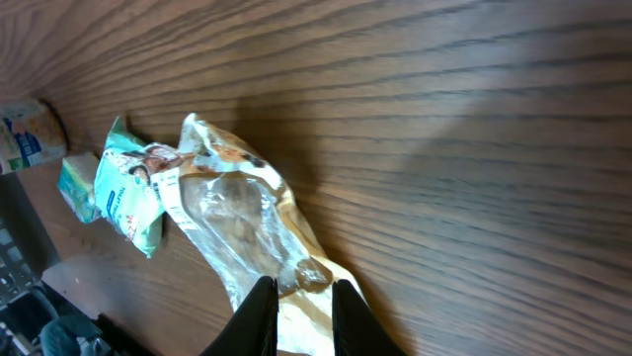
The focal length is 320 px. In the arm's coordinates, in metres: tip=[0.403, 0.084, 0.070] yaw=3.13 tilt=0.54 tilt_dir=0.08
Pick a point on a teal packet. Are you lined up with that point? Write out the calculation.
Teal packet: at (128, 199)
Going straight down, the gripper lands at: (396, 187)
Error right in the picture ≈ -0.205 m
Error up in the picture ≈ -0.058 m
Picture right, in the arm's axes = (cos(yaw), sin(yaw)) = (cos(3.13), sin(3.13)) = (-1.000, 0.012)
Picture up, in the arm's axes = (-sin(yaw), cos(yaw)) = (-0.012, -1.000)
Move = error right · picture right + error up · picture up = -0.205 · (-1.000, 0.012) + (-0.058) · (-0.012, -1.000) = (0.206, 0.056) m
Goal = tip + move = (0.403, 0.084) + (0.206, 0.056) = (0.609, 0.140) m
Distance to move = √(0.206² + 0.056²) = 0.213 m
Lined up (within 0.02 m)? 0.213 ≥ 0.02, so no
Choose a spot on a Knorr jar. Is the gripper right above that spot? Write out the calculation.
Knorr jar: at (32, 133)
Going straight down, the gripper lands at: (396, 187)
Error right in the picture ≈ -0.359 m
Error up in the picture ≈ -0.030 m (measured in the arm's xy plane; from this camera angle, the point appears above the landing spot)
Picture right, in the arm's axes = (cos(yaw), sin(yaw)) = (cos(3.13), sin(3.13)) = (-1.000, 0.012)
Picture up, in the arm's axes = (-sin(yaw), cos(yaw)) = (-0.012, -1.000)
Move = error right · picture right + error up · picture up = -0.359 · (-1.000, 0.012) + (-0.030) · (-0.012, -1.000) = (0.359, 0.026) m
Goal = tip + move = (0.403, 0.084) + (0.359, 0.026) = (0.762, 0.110) m
Distance to move = √(0.359² + 0.026²) = 0.360 m
Lined up (within 0.02 m)? 0.360 ≥ 0.02, so no
